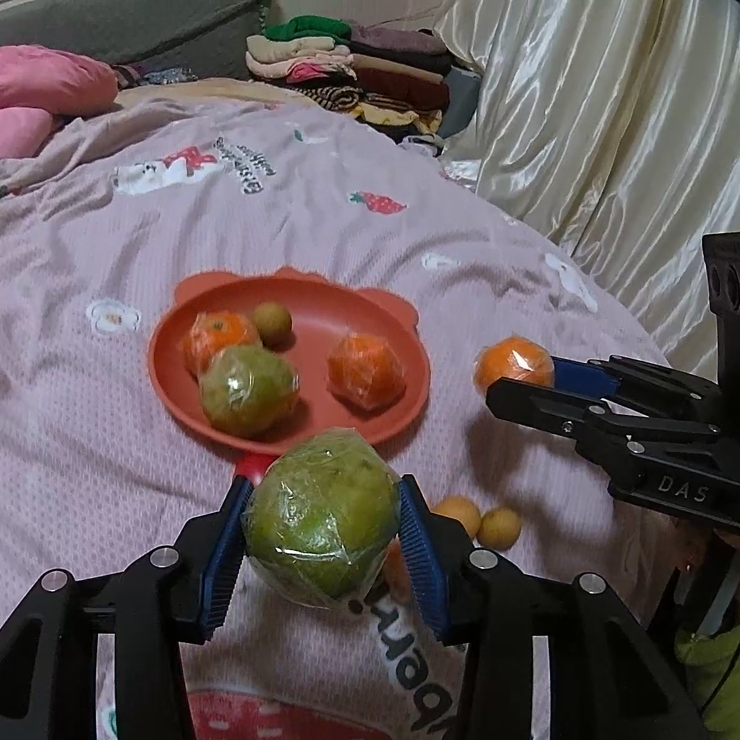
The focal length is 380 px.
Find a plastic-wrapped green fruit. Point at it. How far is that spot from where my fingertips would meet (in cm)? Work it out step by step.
Where the fingertips would meet: at (320, 495), depth ≈ 13.1 cm
Plastic-wrapped green fruit: at (320, 520), depth ≈ 9.1 cm
Forward = object depth - fingertip depth = 9.1 - 13.1 = -4.0 cm
Right of the fingertips ≈ 0.0 cm
Down from the fingertips ≈ -0.4 cm
Distance = sqrt(forward^2 + right^2 + down^2) = sqrt((-4.0)^2 + 0.0^2 + (-0.4)^2) = 4.0 cm
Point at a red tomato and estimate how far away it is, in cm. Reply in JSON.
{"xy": [251, 459], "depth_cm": 16.4}
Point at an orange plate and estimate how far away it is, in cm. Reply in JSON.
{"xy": [327, 311], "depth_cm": 24.8}
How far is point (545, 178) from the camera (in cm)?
112.0
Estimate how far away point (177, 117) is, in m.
0.55
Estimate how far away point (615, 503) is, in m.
0.19
